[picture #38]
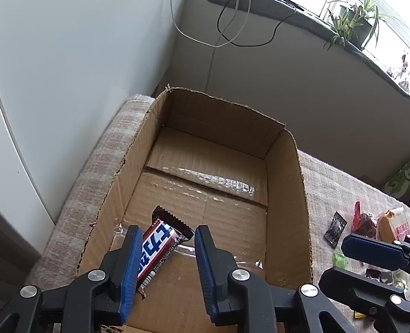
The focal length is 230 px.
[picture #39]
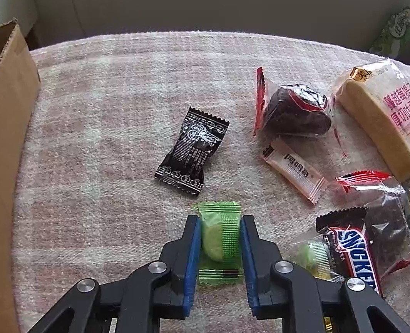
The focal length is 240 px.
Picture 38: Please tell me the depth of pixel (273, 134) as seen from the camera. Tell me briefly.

Seen from the camera, pixel (273, 134) lies at a depth of 292 mm.

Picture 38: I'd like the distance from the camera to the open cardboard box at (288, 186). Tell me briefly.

The open cardboard box at (288, 186) is at a depth of 246 mm.

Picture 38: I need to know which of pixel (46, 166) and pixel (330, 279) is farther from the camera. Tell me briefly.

Between pixel (46, 166) and pixel (330, 279), the object deeper in the scene is pixel (46, 166).

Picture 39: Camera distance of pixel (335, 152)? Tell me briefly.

Pixel (335, 152) lies at roughly 162 mm from the camera.

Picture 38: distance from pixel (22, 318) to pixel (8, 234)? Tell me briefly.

Measured point to point, pixel (22, 318) and pixel (8, 234) are 115 mm apart.

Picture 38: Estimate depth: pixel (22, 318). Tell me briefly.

Pixel (22, 318) is at a depth of 41 mm.

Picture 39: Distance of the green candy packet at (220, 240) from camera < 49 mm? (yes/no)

no

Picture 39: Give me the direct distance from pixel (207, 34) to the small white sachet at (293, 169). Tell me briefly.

Taking depth into account, pixel (207, 34) and the small white sachet at (293, 169) are 154 mm apart.

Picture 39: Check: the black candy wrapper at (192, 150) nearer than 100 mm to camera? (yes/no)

no

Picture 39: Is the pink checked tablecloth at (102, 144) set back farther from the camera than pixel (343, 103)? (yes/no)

no

